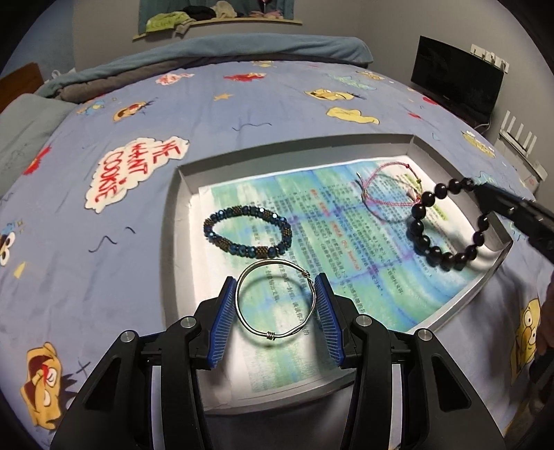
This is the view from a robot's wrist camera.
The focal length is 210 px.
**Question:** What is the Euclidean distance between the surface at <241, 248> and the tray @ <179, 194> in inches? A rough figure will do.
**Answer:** 3

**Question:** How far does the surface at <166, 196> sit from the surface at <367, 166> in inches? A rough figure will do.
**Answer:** 8

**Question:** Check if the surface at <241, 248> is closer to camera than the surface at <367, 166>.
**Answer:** Yes

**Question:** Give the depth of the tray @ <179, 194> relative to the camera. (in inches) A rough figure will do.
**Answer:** 7

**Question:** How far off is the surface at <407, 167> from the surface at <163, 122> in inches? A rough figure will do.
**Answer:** 15

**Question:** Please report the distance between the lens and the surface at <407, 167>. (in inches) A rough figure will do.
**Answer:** 9

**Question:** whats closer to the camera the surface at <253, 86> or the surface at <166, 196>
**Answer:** surface at <166, 196>

